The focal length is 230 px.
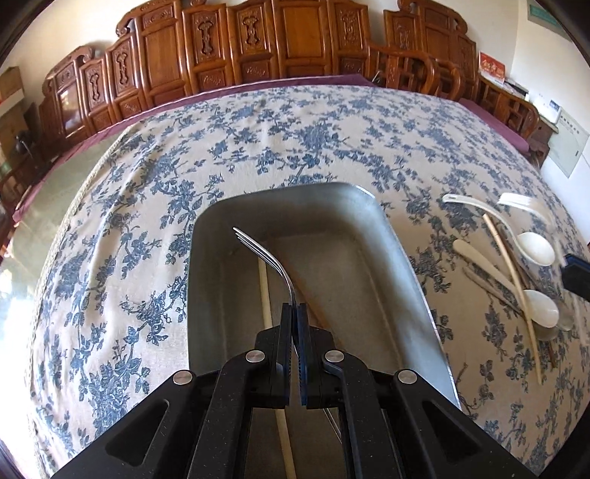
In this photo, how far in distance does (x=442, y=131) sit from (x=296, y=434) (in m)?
0.503

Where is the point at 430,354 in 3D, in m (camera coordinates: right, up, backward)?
(0.073, -0.061, -0.099)

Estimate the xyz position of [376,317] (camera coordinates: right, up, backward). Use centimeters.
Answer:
(5.9, -5.5, -15.3)

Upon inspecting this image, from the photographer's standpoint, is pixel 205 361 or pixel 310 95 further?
pixel 310 95

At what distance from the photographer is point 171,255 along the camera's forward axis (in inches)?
7.58

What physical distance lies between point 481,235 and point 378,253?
151 millimetres

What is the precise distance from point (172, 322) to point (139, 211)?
157 mm

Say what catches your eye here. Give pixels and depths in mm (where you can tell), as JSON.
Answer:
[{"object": "grey metal tray", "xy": [405, 275], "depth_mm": 123}, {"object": "metal fork", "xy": [270, 260]}]

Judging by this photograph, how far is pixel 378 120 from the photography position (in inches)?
14.08

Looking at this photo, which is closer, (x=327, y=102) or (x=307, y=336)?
(x=307, y=336)

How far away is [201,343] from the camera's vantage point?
110mm

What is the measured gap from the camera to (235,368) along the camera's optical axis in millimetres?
70

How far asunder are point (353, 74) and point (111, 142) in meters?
1.121

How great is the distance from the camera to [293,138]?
31.0 cm

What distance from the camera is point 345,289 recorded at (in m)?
0.168

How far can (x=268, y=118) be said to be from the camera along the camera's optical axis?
36.3 centimetres

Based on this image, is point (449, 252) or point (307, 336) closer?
point (307, 336)

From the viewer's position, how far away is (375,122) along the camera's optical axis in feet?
1.144
